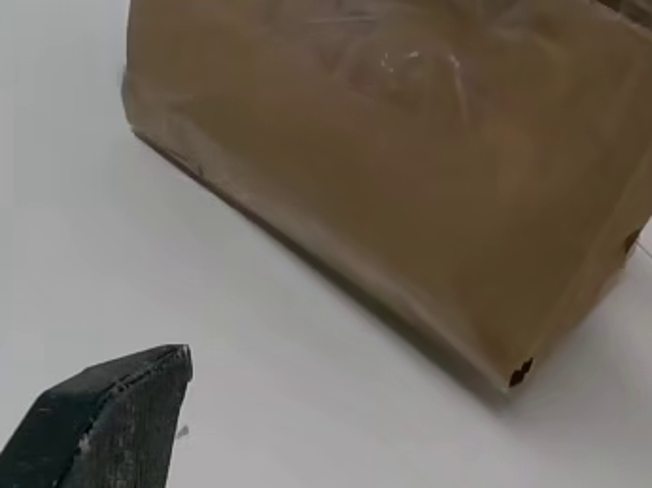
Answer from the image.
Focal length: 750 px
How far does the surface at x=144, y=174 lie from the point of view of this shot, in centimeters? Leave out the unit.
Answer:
30.5
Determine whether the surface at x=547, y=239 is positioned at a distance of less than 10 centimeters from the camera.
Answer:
no
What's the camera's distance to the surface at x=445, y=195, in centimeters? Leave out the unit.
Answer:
22.7
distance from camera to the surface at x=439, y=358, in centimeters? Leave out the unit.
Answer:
26.1
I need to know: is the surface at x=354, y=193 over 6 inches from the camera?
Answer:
yes
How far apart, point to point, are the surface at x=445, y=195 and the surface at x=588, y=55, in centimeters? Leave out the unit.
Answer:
5.8
